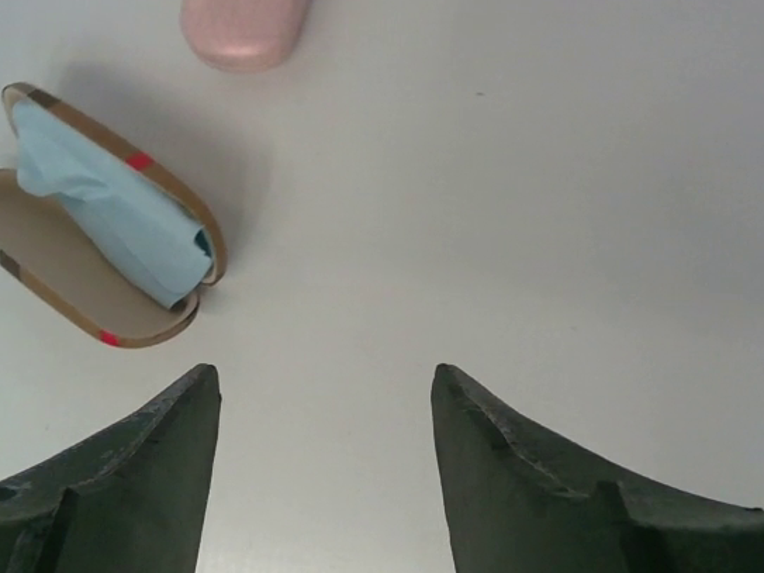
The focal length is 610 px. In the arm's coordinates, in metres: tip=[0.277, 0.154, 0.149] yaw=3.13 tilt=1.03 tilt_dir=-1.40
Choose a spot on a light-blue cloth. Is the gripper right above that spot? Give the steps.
Light-blue cloth: at (134, 220)
Going straight down, the gripper lands at: (415, 375)
Gap right in the picture ≈ -0.143 m
Gap up in the picture ≈ 0.081 m
Picture right, in the arm's axes = (cos(yaw), sin(yaw)) = (cos(3.13), sin(3.13)) = (-1.000, 0.012)
Picture up, in the arm's axes = (-sin(yaw), cos(yaw)) = (-0.012, -1.000)
Move = gap right · picture right + gap up · picture up = -0.143 · (-1.000, 0.012) + 0.081 · (-0.012, -1.000) = (0.142, -0.083) m
Target = tip + move = (0.277, 0.154) + (0.142, -0.083) = (0.419, 0.071) m
Length of the move = √(0.142² + (-0.083)²) = 0.164 m
Lined up (within 0.02 m)? 0.164 ≥ 0.02, so no
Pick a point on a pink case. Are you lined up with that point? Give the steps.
Pink case: at (245, 3)
Going straight down, the gripper lands at: (415, 375)
Gap right in the picture ≈ -0.077 m
Gap up in the picture ≈ 0.186 m
Picture right, in the arm's axes = (cos(yaw), sin(yaw)) = (cos(3.13), sin(3.13)) = (-1.000, 0.012)
Picture up, in the arm's axes = (-sin(yaw), cos(yaw)) = (-0.012, -1.000)
Move = gap right · picture right + gap up · picture up = -0.077 · (-1.000, 0.012) + 0.186 · (-0.012, -1.000) = (0.075, -0.187) m
Target = tip + move = (0.277, 0.154) + (0.075, -0.187) = (0.352, -0.033) m
Length of the move = √(0.075² + (-0.187)²) = 0.201 m
Lined up (within 0.02 m)? 0.201 ≥ 0.02, so no
